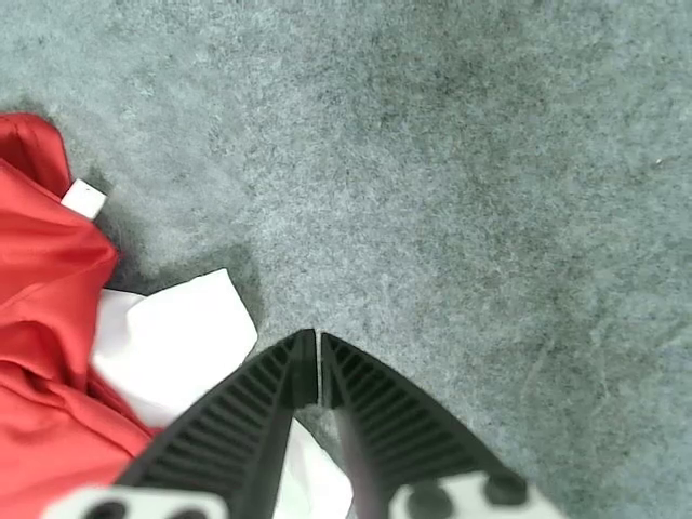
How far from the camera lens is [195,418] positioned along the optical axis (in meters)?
0.095

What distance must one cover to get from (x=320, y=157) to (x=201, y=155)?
0.056 metres

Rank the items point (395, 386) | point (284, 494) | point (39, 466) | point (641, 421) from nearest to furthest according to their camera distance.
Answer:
point (395, 386) → point (39, 466) → point (284, 494) → point (641, 421)

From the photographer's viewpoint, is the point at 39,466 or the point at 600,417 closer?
the point at 39,466

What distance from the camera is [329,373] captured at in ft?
0.390

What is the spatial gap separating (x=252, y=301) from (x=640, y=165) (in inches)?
7.43

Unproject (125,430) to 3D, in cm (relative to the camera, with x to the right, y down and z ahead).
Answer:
(-8.6, 6.7, 19.2)

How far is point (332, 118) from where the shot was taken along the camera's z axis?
0.734ft

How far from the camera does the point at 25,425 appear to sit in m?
0.180

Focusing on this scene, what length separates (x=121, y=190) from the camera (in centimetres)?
23.6

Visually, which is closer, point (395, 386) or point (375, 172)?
point (395, 386)

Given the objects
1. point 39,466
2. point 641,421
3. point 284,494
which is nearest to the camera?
point 39,466

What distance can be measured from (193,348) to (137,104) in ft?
0.382

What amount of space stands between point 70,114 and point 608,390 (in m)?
0.288

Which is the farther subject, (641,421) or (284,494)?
(641,421)

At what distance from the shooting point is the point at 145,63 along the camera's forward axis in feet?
0.740

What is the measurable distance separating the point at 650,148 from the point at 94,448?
262 mm

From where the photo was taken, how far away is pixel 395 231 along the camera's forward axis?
0.230m

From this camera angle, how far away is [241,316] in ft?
0.726

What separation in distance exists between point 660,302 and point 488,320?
0.078 meters

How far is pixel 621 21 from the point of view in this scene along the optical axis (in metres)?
0.208

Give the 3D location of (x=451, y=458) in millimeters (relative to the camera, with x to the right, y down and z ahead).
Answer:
(19, 34, 85)

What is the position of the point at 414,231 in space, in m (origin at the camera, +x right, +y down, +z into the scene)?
(0.033, -0.013, 0.229)
